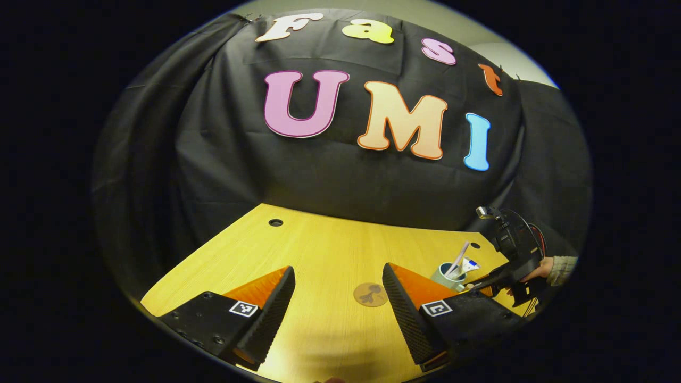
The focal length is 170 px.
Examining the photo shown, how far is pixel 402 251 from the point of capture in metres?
0.506

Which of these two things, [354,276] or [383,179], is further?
[383,179]

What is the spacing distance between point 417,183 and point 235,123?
30.37 inches

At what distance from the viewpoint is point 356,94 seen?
509 mm

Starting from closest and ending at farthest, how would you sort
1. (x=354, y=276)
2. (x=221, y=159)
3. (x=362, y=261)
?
(x=354, y=276) < (x=362, y=261) < (x=221, y=159)

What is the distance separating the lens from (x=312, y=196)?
2.181ft

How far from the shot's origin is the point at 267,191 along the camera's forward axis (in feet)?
2.187

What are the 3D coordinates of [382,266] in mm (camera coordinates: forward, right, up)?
(428, 117, -220)

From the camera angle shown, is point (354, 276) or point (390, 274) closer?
point (390, 274)

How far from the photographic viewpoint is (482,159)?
21.76 inches

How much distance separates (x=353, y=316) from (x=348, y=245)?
27.4 centimetres

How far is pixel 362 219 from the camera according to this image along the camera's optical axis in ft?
2.269

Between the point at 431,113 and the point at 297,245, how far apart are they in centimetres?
71.8

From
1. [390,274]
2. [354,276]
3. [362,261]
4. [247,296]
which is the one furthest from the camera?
[362,261]

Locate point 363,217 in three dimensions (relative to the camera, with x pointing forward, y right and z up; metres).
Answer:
(0.687, 0.093, -0.096)

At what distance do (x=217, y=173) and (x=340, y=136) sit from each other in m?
0.525

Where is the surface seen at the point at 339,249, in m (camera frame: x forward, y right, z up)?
(0.483, -0.003, -0.179)

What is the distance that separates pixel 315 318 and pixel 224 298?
0.265 metres

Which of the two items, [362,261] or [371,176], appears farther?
[371,176]

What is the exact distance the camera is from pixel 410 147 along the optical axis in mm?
573

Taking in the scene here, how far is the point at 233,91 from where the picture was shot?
451 mm

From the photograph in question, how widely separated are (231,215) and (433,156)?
0.891m

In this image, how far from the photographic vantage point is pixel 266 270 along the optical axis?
1.143 feet
